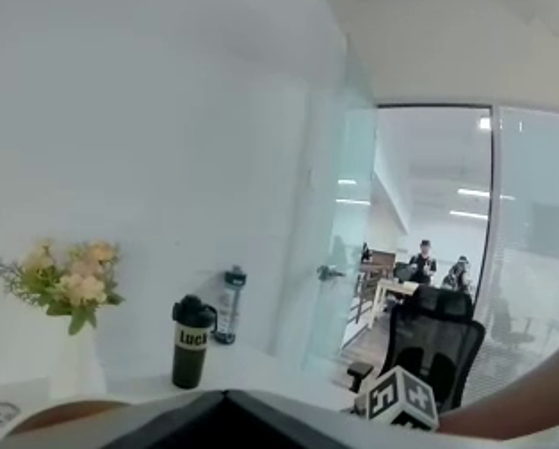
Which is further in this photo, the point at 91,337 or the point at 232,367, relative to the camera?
the point at 232,367

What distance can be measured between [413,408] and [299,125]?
111.2cm

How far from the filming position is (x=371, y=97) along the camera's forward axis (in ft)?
6.527

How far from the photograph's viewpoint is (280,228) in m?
1.110

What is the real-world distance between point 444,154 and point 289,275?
9.872ft

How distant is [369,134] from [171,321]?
6.171 feet

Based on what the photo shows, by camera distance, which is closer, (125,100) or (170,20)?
(125,100)

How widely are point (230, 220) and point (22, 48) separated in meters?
0.685

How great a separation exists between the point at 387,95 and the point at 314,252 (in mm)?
1481

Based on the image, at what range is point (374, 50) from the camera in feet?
6.424

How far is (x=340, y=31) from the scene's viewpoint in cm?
154.5

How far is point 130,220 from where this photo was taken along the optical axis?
0.545m

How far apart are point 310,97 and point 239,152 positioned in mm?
594

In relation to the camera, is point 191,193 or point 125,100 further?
point 191,193

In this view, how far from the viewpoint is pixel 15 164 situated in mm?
329

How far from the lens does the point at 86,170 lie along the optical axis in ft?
1.467

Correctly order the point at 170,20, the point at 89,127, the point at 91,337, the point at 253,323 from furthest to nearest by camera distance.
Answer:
the point at 253,323 > the point at 170,20 > the point at 89,127 > the point at 91,337

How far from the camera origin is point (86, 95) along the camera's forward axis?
43.1 centimetres

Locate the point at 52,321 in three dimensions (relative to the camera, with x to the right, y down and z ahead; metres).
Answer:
(-0.446, 0.186, 0.391)

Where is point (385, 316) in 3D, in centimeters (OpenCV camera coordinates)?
(175.9, 143.4, 420.1)

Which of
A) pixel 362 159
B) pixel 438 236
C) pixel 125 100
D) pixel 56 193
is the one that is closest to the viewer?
pixel 56 193

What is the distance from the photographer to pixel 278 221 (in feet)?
3.594

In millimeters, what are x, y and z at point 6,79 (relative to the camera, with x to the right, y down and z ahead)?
(-447, -278, 295)
